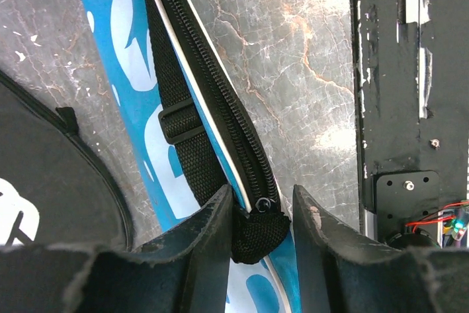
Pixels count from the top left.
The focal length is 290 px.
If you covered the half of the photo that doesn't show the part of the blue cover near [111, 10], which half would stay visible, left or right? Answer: Left
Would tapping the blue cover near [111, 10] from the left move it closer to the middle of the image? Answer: Yes
